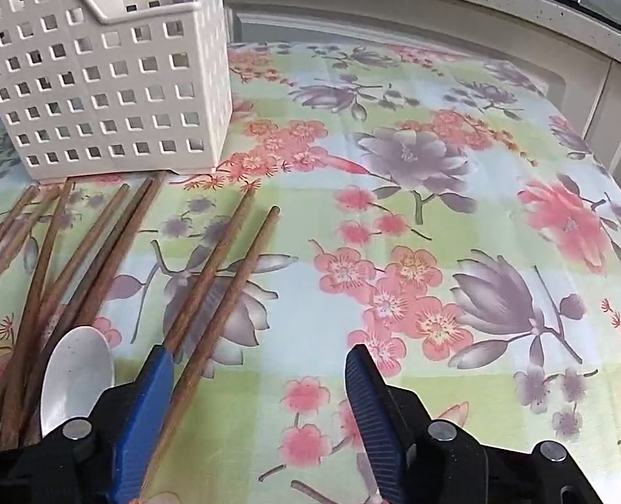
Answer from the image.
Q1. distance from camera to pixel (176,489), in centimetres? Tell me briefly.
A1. In this image, the depth of pixel (176,489) is roughly 11.6 cm.

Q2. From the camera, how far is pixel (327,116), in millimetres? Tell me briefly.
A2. From the viewpoint of this photo, pixel (327,116) is 284 mm away.

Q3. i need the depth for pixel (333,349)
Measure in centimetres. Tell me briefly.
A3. From the viewpoint of this photo, pixel (333,349) is 15.9 cm away.

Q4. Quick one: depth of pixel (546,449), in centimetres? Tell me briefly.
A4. The distance between the lens and pixel (546,449) is 6.8 cm.

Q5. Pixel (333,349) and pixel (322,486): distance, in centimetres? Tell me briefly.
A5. The distance separating pixel (333,349) and pixel (322,486) is roughly 5.7 cm.

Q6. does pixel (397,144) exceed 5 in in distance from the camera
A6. Yep.

